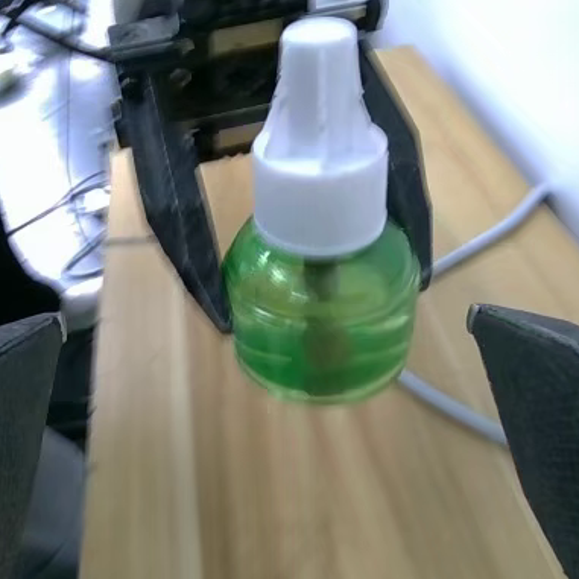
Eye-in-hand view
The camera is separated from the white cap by 0.10 m.
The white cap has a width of 0.02 m.
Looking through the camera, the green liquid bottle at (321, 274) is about 0.11 m away.
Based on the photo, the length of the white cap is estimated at 0.04 m.
